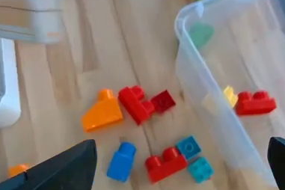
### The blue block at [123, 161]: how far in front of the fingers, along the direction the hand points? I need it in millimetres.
roughly 227 mm

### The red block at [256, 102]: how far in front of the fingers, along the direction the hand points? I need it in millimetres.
roughly 308 mm

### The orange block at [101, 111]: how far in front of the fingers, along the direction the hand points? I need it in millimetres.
roughly 268 mm

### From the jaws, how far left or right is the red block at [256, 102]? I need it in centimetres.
right: 14.7 cm

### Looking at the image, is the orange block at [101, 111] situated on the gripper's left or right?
left

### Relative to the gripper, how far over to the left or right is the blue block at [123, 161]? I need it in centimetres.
left: 7.6 cm

